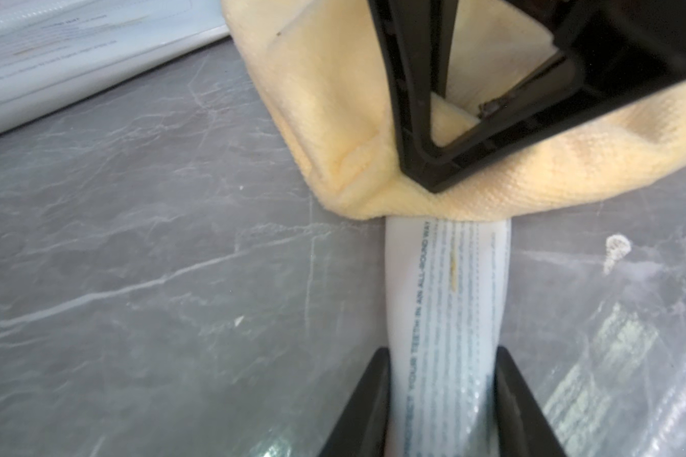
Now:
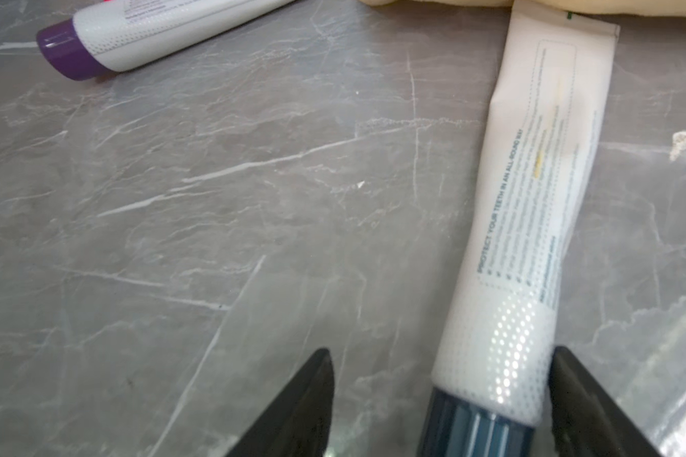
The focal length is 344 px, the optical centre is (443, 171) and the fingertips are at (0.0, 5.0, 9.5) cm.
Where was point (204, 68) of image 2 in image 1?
[44, 154]
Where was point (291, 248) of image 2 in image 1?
[140, 423]
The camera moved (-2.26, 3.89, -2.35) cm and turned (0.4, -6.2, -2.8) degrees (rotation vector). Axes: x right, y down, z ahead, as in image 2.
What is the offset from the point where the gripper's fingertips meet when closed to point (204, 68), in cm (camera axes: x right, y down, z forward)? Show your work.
Same point in image 1: (44, 154)
Lens distortion: small
Corrected for the turn = (44, 154) rotated by (-0.4, 6.2, 2.8) degrees = (123, 142)
Shift in x = 123 - 204 = -81 px
Pixels from centre = 123 - 443 = -320 px
Depth = (focal length · move right - pixels from centre · move ahead) / shift = (344 · (-2.26) - (-320) · (-2.35)) / (-81) = (-777.44 - 752) / (-81) = -1529.44 / (-81) = 18.9 cm
Right of the camera ≈ -13.2 cm
Down from the camera ≈ -5.3 cm
From the fingertips = (right, down, depth) - fingertips = (-13.2, -5.3, 18.9) - (0.0, 5.0, 9.5) = (-13.2, -10.3, 9.4) cm
If I closed now, would that point be between the fingertips? no
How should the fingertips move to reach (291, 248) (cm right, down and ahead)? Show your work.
Same point in image 1: (140, 423)
Lens distortion: small
Corrected for the turn = (140, 423) rotated by (-0.4, 6.2, 2.8) degrees = (189, 392)
Shift in y = 392 - 248 = 144 px
Pixels from centre = 392 - 171 = 221 px
Depth = (focal length · move down - pixels from centre · move ahead) / shift = (344 · 3.89 - 221 · (-2.35)) / 144 = (1338.16 - (-519.35)) / 144 = 1857.51 / 144 = 12.9 cm
Right of the camera ≈ -5.7 cm
Down from the camera ≈ 2.7 cm
From the fingertips = (right, down, depth) - fingertips = (-5.7, 2.7, 12.9) - (0.0, 5.0, 9.5) = (-5.7, -2.3, 3.4) cm
If I closed now, would that point be between the fingertips? no
